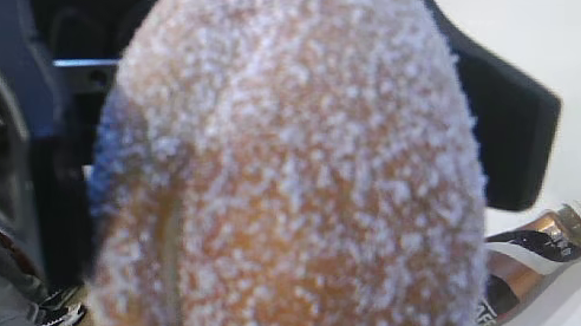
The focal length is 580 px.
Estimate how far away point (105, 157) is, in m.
0.070
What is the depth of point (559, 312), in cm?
38.9
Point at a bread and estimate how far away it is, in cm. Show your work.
Position in the image: (288, 202)
Opposite edges: (95, 216), (482, 216)
Size in pixels = 482 - 95 = 387 px
Real size: about 4.7 cm
Depth = focal length * real size / size in pixels = 580 * 4.7 / 387 = 7.0 cm
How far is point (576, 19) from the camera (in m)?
0.544
